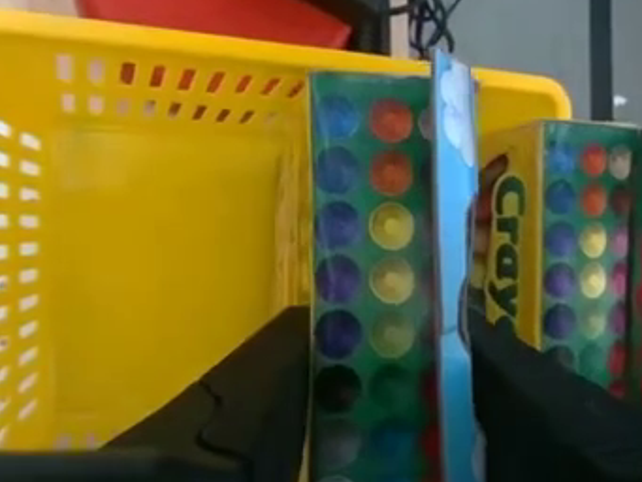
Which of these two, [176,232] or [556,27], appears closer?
[176,232]

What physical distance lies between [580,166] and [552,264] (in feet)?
0.066

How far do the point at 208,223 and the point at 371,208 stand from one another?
0.350 ft

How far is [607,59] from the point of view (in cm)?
148.6

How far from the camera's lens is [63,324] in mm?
176

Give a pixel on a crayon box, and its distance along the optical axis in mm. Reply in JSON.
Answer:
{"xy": [373, 223], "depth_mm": 93}

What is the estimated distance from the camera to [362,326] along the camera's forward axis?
0.093 metres

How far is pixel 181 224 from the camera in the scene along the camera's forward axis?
0.188 m

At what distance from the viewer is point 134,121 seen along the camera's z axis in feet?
0.572

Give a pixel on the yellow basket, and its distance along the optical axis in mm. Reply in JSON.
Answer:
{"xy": [112, 262], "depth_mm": 181}

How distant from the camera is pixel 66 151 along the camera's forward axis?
0.174m

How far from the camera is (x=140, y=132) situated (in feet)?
0.594

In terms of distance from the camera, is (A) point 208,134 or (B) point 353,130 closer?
(B) point 353,130

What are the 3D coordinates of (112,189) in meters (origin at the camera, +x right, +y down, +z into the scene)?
(-0.061, -0.015, 0.180)

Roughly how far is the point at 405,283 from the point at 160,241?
111 mm

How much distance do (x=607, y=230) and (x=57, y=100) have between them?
0.438 feet

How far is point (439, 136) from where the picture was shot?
0.086 m

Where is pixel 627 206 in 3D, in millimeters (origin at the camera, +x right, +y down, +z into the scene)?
(61, -7, 120)

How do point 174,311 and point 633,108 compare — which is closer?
point 174,311
